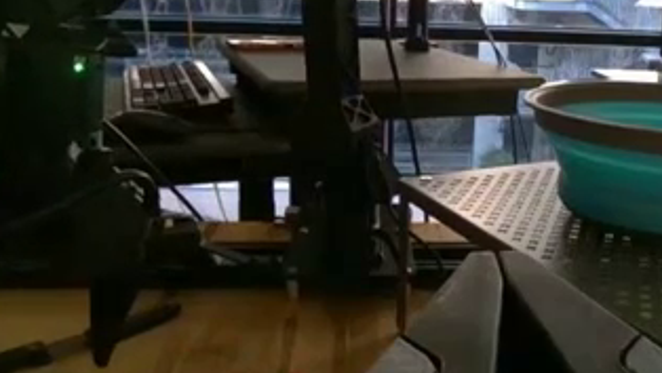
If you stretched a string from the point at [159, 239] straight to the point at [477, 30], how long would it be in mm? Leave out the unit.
3147
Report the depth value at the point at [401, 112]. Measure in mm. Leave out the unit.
1028
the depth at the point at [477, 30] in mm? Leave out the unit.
3354
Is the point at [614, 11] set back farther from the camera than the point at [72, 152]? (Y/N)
Y
